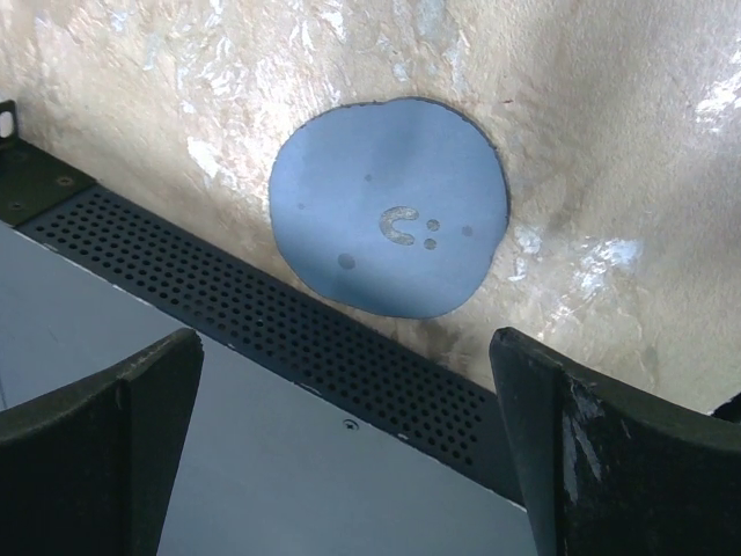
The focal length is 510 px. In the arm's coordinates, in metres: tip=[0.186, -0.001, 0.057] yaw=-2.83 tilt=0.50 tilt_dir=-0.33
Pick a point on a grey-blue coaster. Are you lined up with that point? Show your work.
Grey-blue coaster: at (390, 197)
Where the gripper would land: (396, 263)
Error right in the picture ≈ -0.003 m
Error up in the picture ≈ 0.026 m
Picture right, in the arm's axes = (cos(yaw), sin(yaw)) = (cos(-2.83), sin(-2.83)) = (-0.952, -0.307)
Picture up, in the arm's axes = (-sin(yaw), cos(yaw)) = (0.307, -0.952)
Move = error right · picture right + error up · picture up = -0.003 · (-0.952, -0.307) + 0.026 · (0.307, -0.952) = (0.011, -0.024) m
Target = tip + move = (0.186, -0.001) + (0.011, -0.024) = (0.197, -0.025) m
Distance to move = √(0.011² + (-0.024)²) = 0.026 m
Lined up (within 0.02 m)? 0.026 ≥ 0.02, so no
